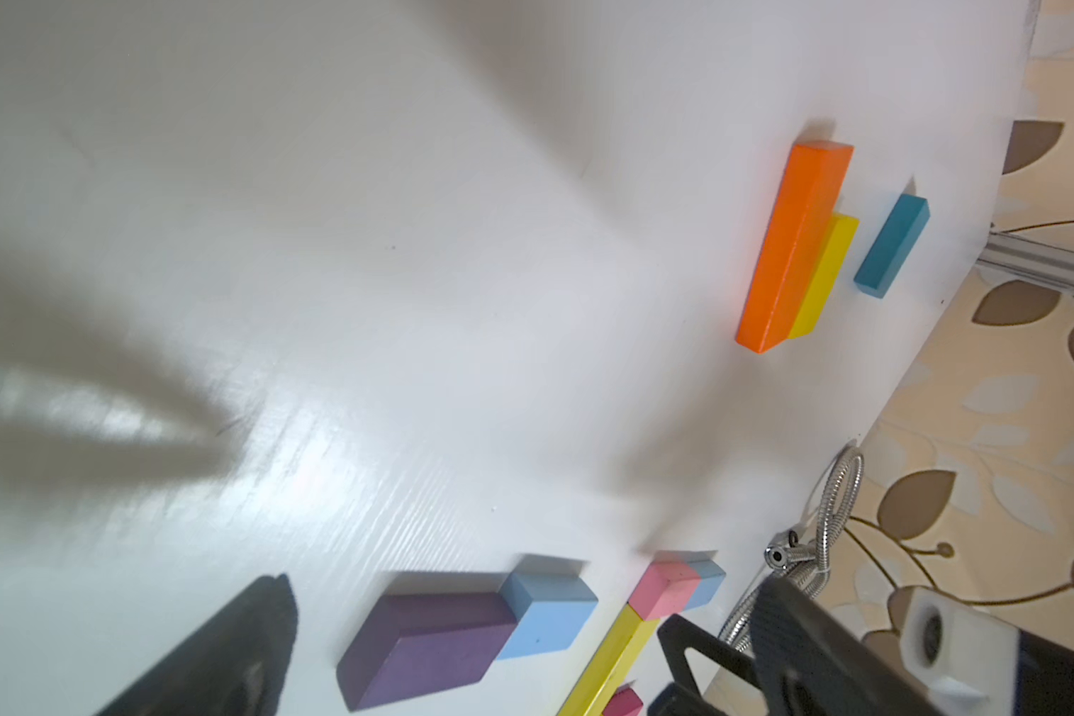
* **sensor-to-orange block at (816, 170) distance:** 7.6 in
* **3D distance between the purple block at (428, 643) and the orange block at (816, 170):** 8.6 in
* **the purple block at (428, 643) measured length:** 2.5 in
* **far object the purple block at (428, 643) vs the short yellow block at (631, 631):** the short yellow block
